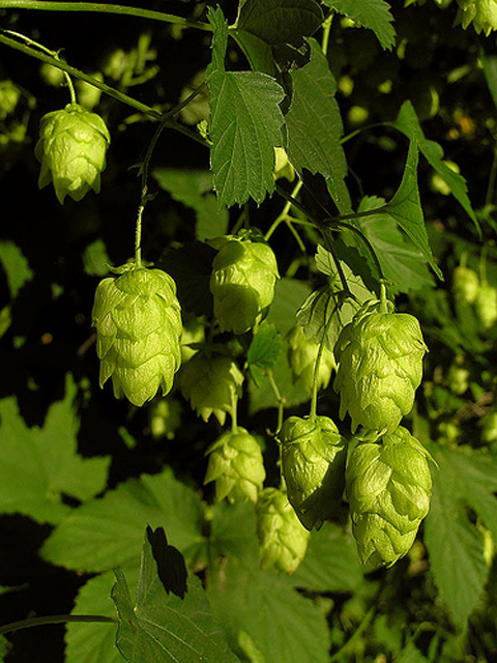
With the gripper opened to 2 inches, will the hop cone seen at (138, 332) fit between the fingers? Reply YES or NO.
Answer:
YES
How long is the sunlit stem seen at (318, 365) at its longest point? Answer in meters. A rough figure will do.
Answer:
It's 0.03 meters long.
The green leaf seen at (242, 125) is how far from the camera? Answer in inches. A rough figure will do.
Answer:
It's roughly 11 inches from the lens.
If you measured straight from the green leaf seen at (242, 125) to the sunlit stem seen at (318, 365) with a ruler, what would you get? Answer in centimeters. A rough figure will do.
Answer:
They're about 7 centimeters apart.
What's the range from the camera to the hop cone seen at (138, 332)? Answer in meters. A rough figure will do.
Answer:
It's roughly 0.27 meters from the lens.
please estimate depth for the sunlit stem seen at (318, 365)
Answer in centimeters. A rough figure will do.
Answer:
It's roughly 29 centimeters from the lens.
